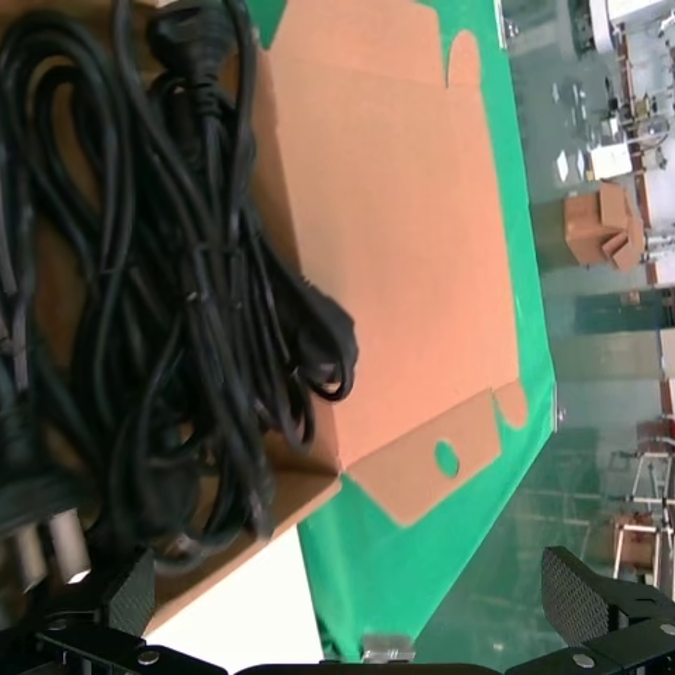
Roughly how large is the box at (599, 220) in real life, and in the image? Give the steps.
Real size ~ 56.8 cm
Opposite edges: (588, 193), (620, 270)
Size in the image = sqrt((620 - 588)**2 + (270 - 193)**2) = 83 px
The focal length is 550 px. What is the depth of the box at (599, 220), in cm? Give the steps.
Depth = focal length * real size / size in the image = 550 * 56.8 / 83 = 376.4 cm
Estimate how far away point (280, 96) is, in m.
0.290
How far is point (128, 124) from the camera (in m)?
0.211
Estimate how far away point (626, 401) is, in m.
4.778
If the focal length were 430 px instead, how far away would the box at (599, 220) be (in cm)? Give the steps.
Depth = focal length * real size / size in the image = 430 * 56.8 / 83 = 294.3 cm
